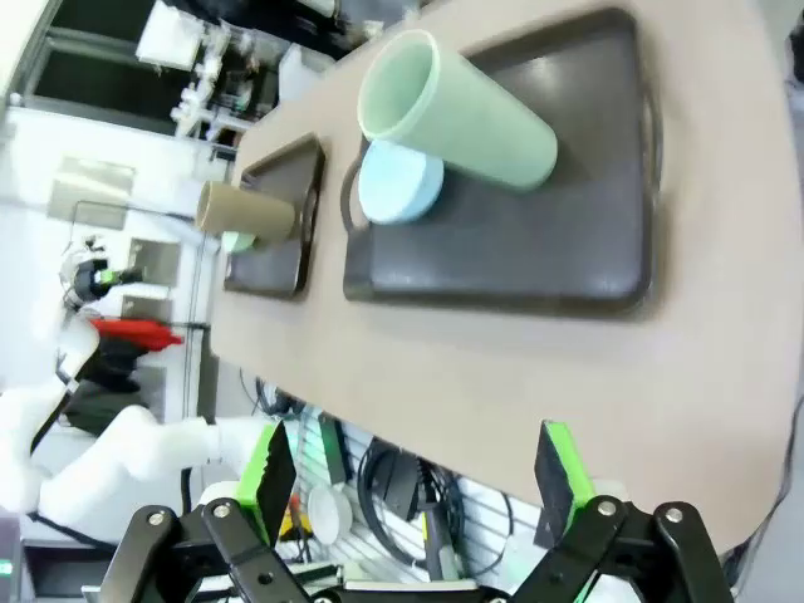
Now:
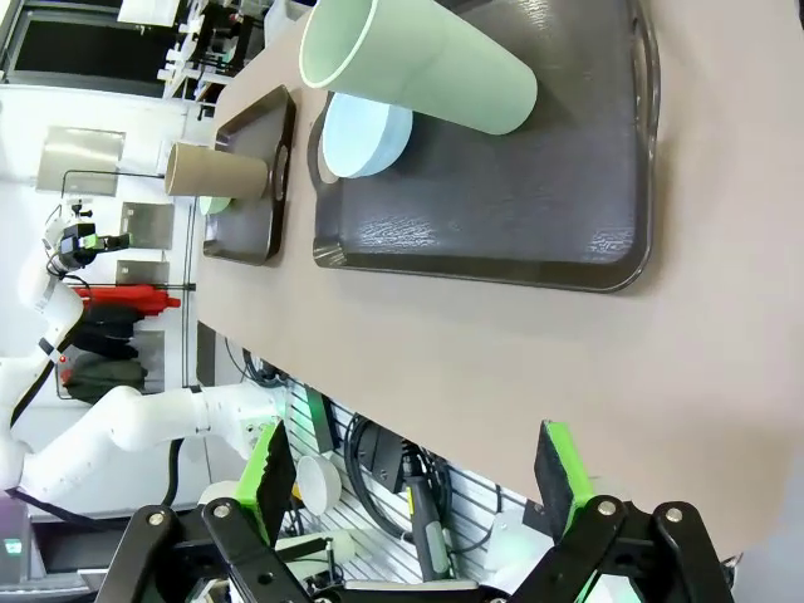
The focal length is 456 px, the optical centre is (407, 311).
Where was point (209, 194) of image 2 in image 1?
[236, 232]
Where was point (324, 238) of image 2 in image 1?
[355, 276]
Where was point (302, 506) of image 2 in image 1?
[311, 537]
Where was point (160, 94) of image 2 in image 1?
[172, 133]
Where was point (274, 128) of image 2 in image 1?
[304, 173]
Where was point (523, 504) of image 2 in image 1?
[534, 527]
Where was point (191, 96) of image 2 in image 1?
[203, 136]
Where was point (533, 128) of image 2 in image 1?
[554, 182]
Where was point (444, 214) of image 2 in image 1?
[471, 255]
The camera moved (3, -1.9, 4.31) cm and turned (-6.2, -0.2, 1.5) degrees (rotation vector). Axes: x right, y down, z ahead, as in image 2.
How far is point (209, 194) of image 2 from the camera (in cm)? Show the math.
In image 1: (236, 232)
Lens distortion: too large to triangulate
Depth by eye: about 64.1 cm
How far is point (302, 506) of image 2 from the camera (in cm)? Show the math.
In image 1: (311, 537)
Lens distortion: too large to triangulate
Depth by eye: about 90.2 cm
